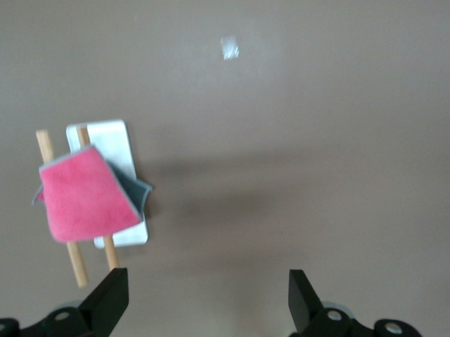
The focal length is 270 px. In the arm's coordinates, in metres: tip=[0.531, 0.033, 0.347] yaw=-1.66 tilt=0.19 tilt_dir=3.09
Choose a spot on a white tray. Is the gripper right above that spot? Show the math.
White tray: at (108, 135)
Where the gripper would land: (220, 152)
Error right in the image ≈ -0.200 m
Error up in the image ≈ 0.036 m
Image right, in the arm's axes = (cos(yaw), sin(yaw)) = (cos(-1.66), sin(-1.66)) = (-0.089, -0.996)
Image up, in the arm's axes = (-sin(yaw), cos(yaw)) = (0.996, -0.089)
Move = error right * image right + error up * image up = -0.200 * (-0.089, -0.996) + 0.036 * (0.996, -0.089) = (0.054, 0.196) m
Target = tip + move = (0.531, 0.033) + (0.054, 0.196) = (0.585, 0.229) m
Distance to move = sqrt(0.054^2 + 0.196^2) = 0.203 m
Lined up (within 0.02 m)? 0.203 >= 0.02, so no
